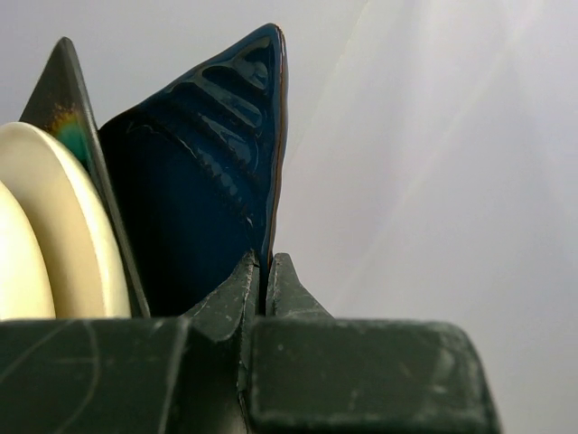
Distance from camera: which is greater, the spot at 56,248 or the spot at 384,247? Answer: the spot at 384,247
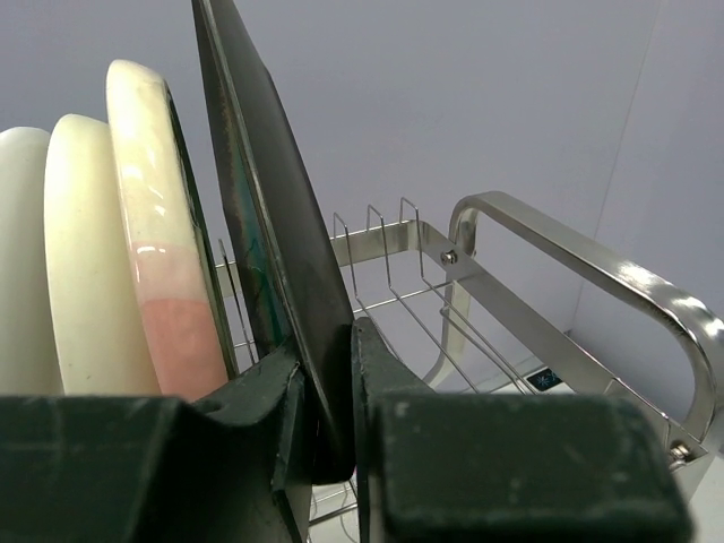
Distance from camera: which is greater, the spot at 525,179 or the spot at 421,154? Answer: the spot at 525,179
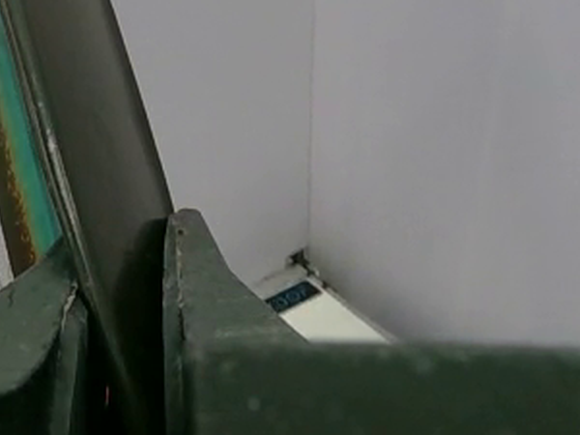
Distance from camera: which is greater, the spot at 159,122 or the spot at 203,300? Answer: the spot at 159,122
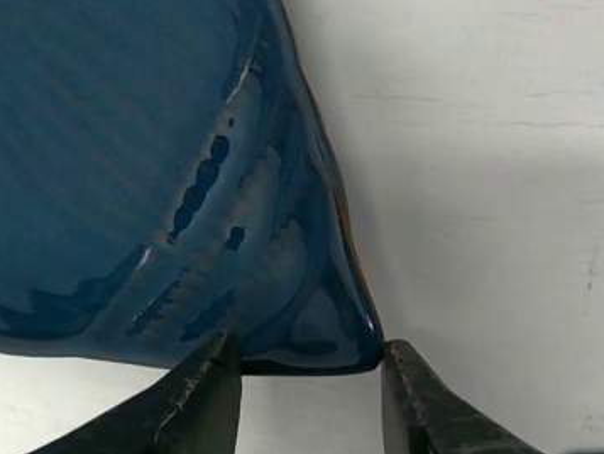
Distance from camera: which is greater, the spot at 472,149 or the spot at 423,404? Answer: the spot at 472,149
